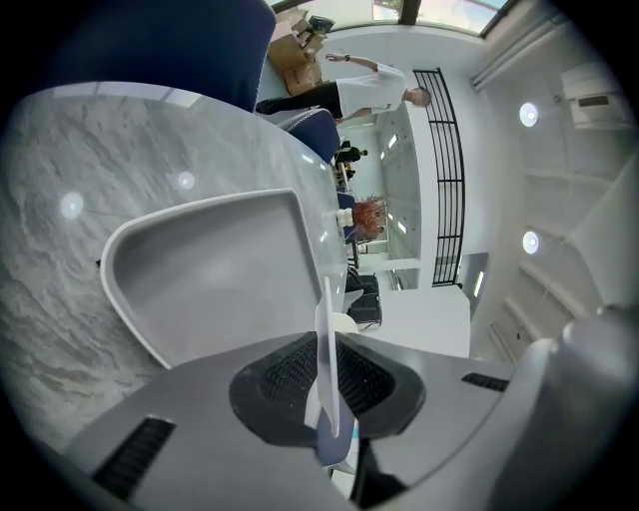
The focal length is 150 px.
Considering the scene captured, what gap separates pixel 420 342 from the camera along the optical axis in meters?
2.375

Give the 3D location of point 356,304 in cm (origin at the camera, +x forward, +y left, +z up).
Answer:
(293.9, -68.9, -98.3)

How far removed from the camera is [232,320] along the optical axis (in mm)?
125

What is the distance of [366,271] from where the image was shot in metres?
3.893

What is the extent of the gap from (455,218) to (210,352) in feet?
15.200

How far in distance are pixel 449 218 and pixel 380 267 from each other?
7.266ft

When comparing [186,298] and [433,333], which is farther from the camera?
[433,333]

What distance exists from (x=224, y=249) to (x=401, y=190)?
490.0 centimetres

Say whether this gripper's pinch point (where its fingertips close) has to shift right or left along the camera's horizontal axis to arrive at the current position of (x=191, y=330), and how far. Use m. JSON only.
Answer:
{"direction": "left", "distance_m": 0.107}

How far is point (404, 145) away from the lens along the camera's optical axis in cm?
311.0

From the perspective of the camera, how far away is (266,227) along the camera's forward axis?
0.614 ft

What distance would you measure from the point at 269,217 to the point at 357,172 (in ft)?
19.501

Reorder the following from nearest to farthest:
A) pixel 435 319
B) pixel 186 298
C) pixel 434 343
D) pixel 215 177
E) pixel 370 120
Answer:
pixel 186 298
pixel 215 177
pixel 434 343
pixel 435 319
pixel 370 120

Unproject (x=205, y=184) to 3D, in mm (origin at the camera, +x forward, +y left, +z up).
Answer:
(115, 113, 69)

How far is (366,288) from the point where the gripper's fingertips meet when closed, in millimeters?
3327

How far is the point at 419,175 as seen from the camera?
290.6 cm

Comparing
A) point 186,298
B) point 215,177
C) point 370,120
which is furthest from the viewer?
point 370,120

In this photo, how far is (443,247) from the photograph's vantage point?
337.8 cm

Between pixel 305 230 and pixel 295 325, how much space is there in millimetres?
170

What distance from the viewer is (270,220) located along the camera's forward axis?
196 mm

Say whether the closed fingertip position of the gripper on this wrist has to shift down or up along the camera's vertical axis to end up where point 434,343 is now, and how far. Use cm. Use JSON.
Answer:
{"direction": "down", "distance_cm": 162.7}

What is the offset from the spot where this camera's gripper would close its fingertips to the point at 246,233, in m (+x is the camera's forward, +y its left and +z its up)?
(0.043, 0.091, 0.079)

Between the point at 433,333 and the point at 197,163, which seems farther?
the point at 433,333

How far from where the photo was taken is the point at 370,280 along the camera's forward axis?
11.127 ft

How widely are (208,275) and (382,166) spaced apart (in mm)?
6117

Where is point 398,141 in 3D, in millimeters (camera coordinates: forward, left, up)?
(3339, -2113, 3215)

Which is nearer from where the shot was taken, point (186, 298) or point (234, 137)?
point (186, 298)
